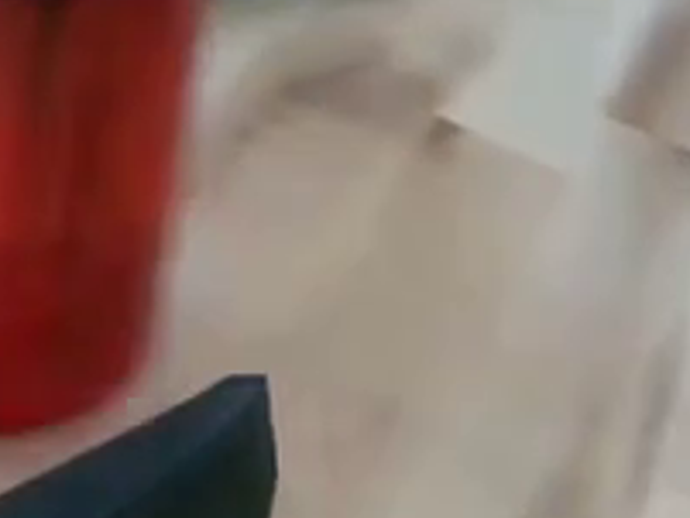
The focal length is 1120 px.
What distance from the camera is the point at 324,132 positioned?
0.312 m

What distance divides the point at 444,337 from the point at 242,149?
0.081 metres

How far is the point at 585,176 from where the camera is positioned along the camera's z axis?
1.066ft

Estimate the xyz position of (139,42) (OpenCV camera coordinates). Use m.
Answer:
(-0.030, -0.033, 0.177)

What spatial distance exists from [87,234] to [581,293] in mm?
133

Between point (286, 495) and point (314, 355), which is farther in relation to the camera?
point (314, 355)

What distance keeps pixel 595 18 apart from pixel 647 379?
0.207 meters

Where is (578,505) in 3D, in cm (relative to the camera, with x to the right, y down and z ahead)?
(4.7, 5.0, 22.0)

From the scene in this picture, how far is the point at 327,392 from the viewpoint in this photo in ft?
0.764

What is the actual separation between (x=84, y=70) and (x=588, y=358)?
13.6cm

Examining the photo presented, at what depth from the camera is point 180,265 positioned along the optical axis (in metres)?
0.255

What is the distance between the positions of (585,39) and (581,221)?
0.406ft

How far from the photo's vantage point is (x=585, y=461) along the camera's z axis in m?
0.230

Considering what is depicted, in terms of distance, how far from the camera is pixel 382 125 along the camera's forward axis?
1.059ft

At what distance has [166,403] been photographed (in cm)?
22.3

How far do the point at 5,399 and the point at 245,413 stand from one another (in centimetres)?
11.4

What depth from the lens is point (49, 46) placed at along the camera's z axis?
173 millimetres

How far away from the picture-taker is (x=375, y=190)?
0.966 feet

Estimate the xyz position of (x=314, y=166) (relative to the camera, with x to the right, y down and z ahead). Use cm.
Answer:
(-0.7, -2.4, 29.7)
